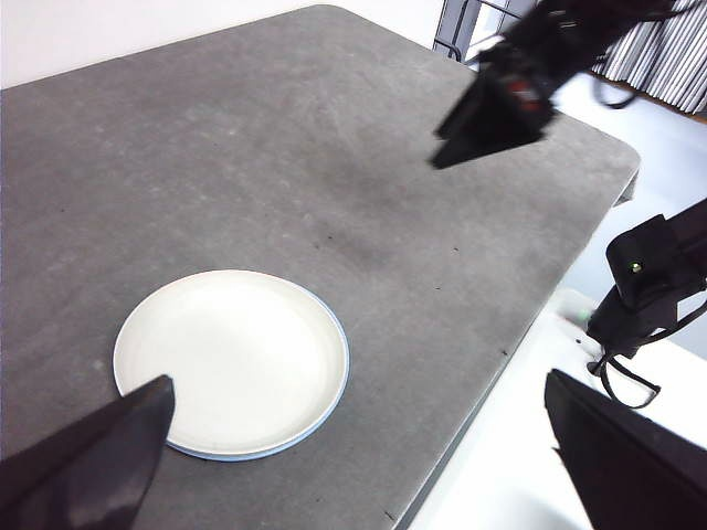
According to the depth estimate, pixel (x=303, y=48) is 98 cm from the camera.
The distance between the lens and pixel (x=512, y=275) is 63 cm.
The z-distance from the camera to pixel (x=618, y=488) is 9 cm.
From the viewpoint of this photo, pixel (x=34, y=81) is 75 cm away.
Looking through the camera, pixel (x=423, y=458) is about 45 cm away.
